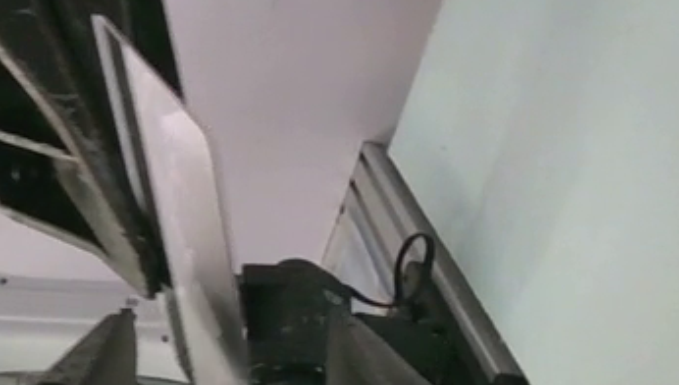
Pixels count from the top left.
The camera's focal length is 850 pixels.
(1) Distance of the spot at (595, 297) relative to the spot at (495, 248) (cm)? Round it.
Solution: 12
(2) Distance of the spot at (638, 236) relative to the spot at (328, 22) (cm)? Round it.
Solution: 42
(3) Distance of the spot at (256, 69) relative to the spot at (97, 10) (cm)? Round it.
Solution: 60
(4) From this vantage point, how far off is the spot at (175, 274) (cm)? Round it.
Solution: 16
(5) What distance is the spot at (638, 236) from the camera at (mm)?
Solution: 429
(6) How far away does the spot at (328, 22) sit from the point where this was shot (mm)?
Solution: 777
